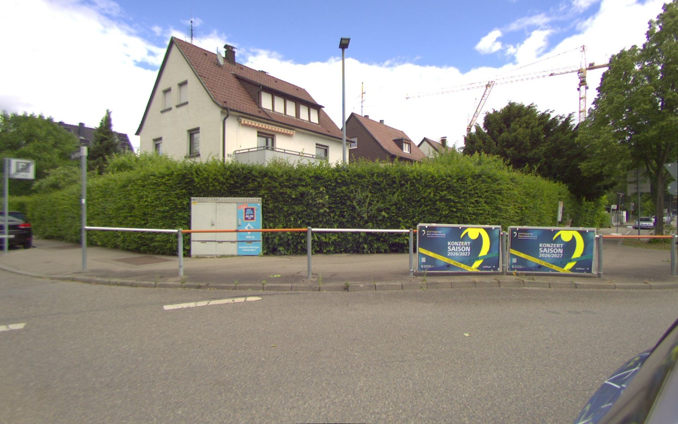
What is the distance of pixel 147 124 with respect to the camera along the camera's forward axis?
74.4ft

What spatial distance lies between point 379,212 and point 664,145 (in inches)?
653

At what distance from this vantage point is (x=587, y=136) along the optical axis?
56.3ft

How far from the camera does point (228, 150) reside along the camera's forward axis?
704 inches

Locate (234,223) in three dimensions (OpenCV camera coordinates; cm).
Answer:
(-288, 44, 1006)

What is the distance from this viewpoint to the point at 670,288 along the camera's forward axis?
680cm

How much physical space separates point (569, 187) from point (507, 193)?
8.49m

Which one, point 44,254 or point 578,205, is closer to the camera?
point 44,254

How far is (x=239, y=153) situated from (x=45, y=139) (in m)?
27.2

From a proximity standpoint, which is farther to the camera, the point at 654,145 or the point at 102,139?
the point at 102,139

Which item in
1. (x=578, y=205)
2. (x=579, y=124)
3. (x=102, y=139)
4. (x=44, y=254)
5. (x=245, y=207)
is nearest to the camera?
(x=245, y=207)

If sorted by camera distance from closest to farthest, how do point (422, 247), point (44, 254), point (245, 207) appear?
1. point (422, 247)
2. point (245, 207)
3. point (44, 254)

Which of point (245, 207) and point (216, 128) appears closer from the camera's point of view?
point (245, 207)

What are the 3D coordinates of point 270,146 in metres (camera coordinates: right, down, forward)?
(-3.05, -2.81, 16.72)

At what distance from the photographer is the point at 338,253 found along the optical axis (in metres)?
10.2

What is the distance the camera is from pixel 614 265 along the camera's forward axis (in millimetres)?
8785

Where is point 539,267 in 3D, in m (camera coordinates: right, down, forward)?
(4.32, 1.21, 7.40)

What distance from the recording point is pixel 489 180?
10.9m

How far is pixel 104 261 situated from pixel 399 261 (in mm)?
7696

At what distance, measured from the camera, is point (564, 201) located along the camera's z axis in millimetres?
15114

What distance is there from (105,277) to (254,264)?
9.77 feet

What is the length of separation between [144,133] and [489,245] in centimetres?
2286

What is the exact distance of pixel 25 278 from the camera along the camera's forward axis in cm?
731
